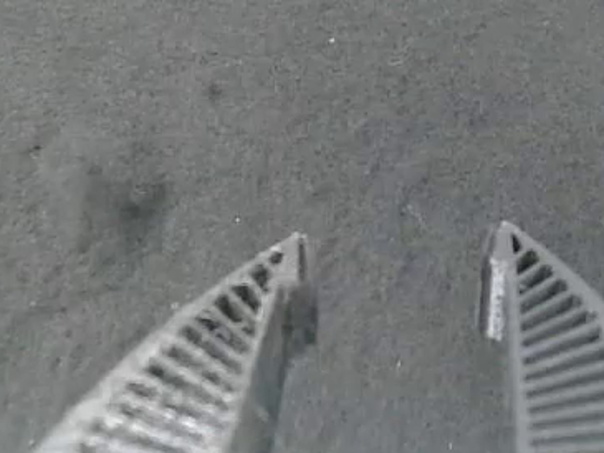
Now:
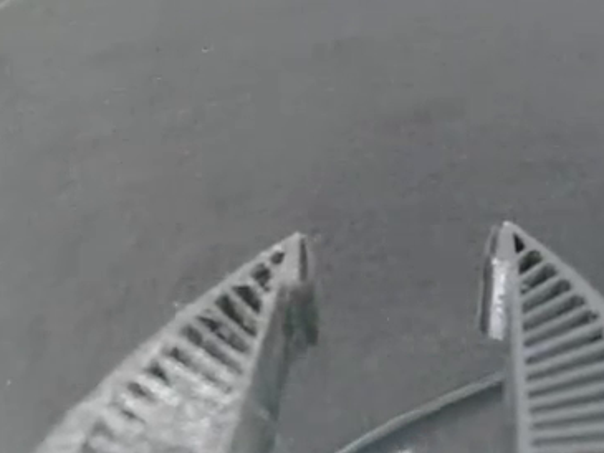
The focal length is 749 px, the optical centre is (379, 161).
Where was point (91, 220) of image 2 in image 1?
[360, 93]
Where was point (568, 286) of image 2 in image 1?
on the gripper
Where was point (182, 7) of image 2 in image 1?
out of view
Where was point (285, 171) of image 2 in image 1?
[571, 114]
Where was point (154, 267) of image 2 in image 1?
[416, 161]
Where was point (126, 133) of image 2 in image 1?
[411, 19]
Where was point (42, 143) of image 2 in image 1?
[324, 0]
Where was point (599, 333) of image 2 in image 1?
on the gripper
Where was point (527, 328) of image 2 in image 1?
on the gripper
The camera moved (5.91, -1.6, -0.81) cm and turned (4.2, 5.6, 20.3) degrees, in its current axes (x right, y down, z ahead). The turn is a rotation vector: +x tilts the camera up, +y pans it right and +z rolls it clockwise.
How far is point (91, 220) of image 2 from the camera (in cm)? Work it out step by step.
Same point in image 1: (360, 93)
Lens distortion: small
Corrected for the turn = (360, 93) rotated by (-4.2, -5.6, -20.3) degrees = (275, 170)
Parallax in x = 275 − 91 = 184 px
Pixels from centre = 275 − 379 = -104 px
Depth = (focal length × move right − pixels from centre × move ahead) / parallax = (749 × 5.91 − (-104) × (-0.81)) / 184 = (4426.59 − 84.24) / 184 = 4342.35 / 184 = 23.6 cm
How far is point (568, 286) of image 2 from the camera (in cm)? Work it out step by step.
Same point in image 1: it moves with the camera, so can't triangulate
Depth by eye ≈ 11.8 cm
